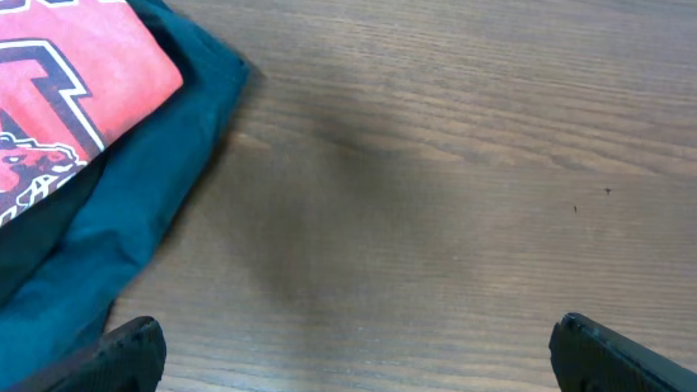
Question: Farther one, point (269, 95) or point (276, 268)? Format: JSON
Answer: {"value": "point (269, 95)"}

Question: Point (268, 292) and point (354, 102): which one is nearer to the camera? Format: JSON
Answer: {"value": "point (268, 292)"}

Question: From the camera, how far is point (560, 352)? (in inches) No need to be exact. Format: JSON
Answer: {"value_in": 4}

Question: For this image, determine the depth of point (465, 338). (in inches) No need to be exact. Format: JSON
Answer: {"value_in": 12}

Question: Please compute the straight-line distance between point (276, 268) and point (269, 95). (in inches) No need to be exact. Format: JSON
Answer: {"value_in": 6}

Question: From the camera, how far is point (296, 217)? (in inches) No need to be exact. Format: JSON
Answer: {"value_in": 13}

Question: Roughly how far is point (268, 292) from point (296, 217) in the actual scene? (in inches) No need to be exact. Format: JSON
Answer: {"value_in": 2}

